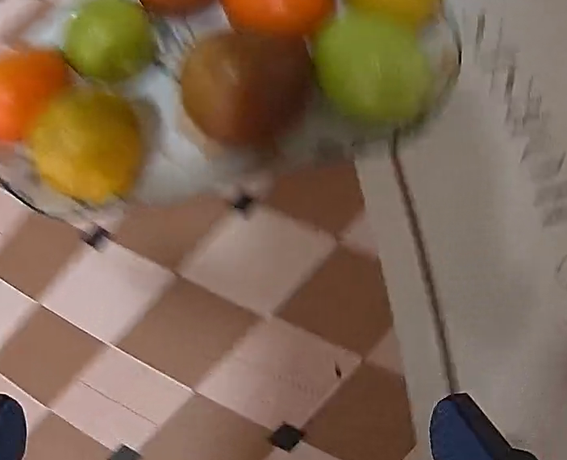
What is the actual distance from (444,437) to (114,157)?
18.3cm

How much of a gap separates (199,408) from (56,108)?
6.37 inches

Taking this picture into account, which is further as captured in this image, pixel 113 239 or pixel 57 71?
pixel 113 239

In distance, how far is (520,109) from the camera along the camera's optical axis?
266 mm

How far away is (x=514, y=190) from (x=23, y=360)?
28.7cm

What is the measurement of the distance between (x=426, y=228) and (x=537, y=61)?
0.14 m

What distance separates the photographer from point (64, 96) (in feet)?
0.71

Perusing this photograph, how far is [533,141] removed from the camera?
259 millimetres

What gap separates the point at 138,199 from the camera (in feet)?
0.84

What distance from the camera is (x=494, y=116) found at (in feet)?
0.87

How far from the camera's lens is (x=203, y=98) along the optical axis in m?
0.21

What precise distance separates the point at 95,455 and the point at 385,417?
0.15 meters

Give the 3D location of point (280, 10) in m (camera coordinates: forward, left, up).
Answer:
(0.239, -0.001, 0.113)

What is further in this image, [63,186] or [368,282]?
[368,282]

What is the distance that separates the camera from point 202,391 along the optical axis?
0.23 metres

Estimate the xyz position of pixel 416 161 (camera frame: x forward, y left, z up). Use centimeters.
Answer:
(26.0, -7.2, 3.7)

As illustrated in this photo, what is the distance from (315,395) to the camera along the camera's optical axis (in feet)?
0.75

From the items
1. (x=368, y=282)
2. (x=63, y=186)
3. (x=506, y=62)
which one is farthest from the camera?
(x=506, y=62)

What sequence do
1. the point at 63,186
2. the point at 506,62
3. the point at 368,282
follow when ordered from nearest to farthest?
the point at 63,186
the point at 368,282
the point at 506,62

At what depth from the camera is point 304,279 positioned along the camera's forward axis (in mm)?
245

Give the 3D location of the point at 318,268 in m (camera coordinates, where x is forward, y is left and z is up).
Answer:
(0.246, -0.018, -0.019)

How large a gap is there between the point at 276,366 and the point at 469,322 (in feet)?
0.32

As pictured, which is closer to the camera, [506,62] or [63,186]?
[63,186]
